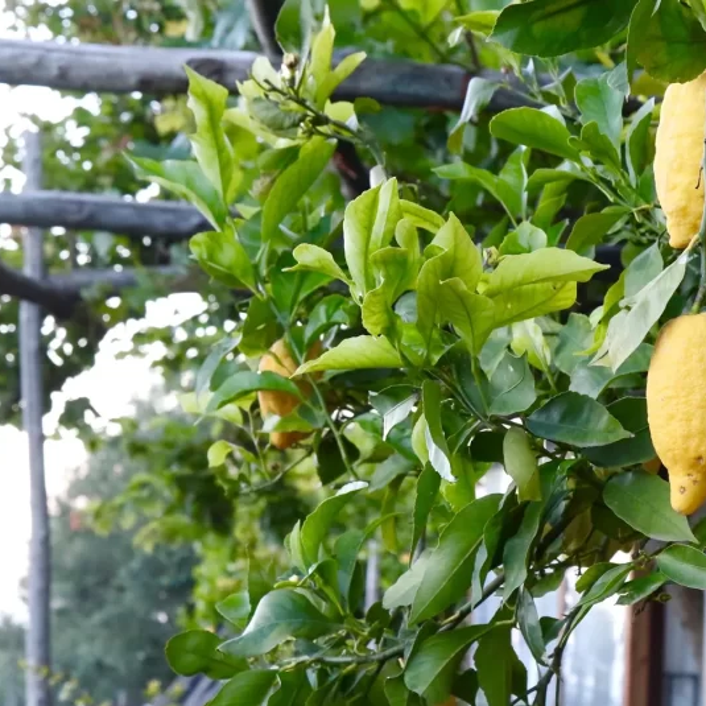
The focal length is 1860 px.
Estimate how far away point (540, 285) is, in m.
1.112
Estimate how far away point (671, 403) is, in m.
1.043
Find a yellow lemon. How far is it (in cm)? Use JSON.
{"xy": [700, 405], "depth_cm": 103.3}
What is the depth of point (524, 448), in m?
1.143
